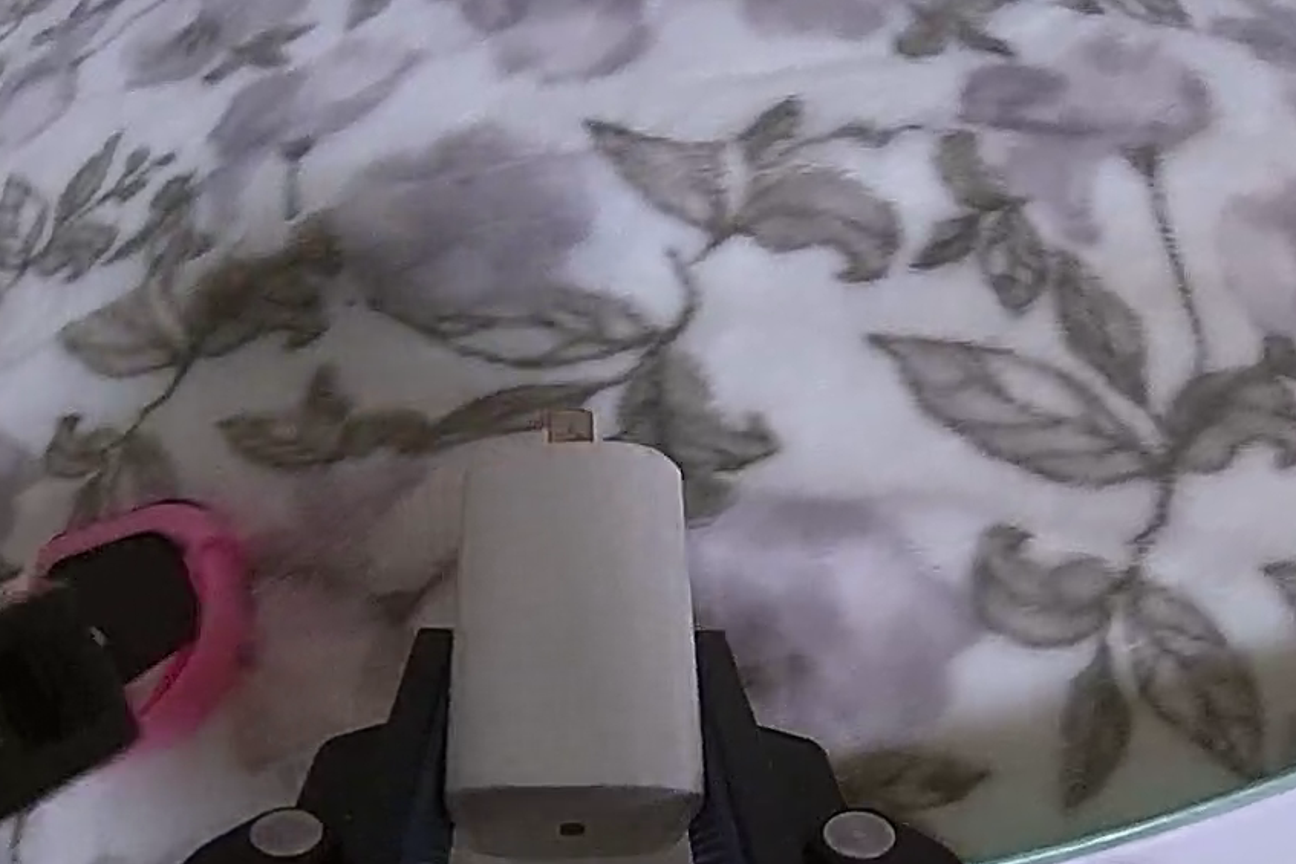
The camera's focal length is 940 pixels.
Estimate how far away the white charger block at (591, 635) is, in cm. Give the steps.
Real size ≈ 2.6 cm
Edge pixels: (454, 648), (694, 626)
Size in the image = √((694 - 454)² + (648 - 626)²) = 241 px
Distance = focal length × real size / size in the image = 940 × 2.6 / 241 = 10.1 cm
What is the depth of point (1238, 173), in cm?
17.5
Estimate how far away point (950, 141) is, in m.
0.196
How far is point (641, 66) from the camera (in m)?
0.230
